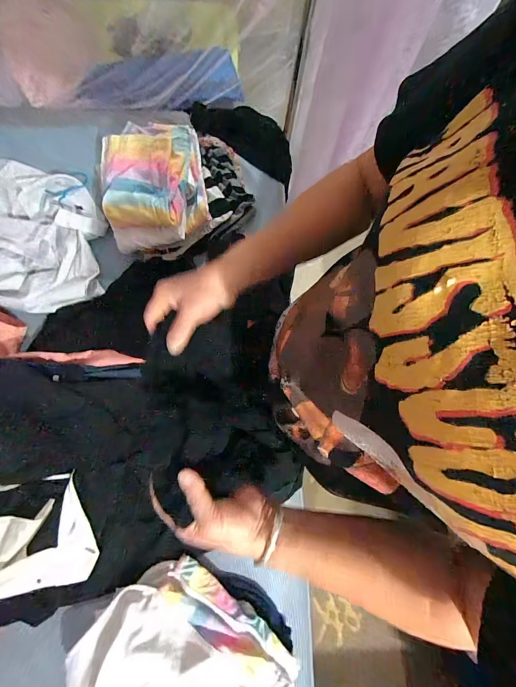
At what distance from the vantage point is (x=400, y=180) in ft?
0.598

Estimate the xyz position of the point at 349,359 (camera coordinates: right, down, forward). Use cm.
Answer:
(6.4, 1.1, 21.7)

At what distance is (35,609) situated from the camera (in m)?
0.525

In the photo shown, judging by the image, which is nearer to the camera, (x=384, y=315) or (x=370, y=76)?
(x=384, y=315)

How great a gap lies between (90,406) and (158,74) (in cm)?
84.3

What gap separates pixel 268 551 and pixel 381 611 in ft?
0.349

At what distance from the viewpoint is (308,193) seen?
0.337 metres

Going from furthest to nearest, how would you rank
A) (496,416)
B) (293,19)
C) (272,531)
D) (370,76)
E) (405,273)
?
(293,19), (370,76), (272,531), (405,273), (496,416)

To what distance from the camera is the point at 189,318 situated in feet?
1.082

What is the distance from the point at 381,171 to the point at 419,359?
8.55 inches

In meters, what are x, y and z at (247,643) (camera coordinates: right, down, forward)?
(-0.018, 0.483, 0.511)

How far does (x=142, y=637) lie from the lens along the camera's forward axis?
50.9 cm

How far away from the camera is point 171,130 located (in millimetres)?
624

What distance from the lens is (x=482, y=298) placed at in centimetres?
14.6

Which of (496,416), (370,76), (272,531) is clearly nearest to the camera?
(496,416)

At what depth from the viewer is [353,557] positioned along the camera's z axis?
291 millimetres

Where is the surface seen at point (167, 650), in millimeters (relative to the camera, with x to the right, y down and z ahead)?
(-147, 491, 504)

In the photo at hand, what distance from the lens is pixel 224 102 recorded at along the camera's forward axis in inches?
34.01

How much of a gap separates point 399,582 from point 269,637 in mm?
377

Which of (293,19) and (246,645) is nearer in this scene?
(246,645)

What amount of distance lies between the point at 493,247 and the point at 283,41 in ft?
3.537

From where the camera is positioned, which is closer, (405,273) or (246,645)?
(405,273)

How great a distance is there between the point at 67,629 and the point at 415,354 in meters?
0.754
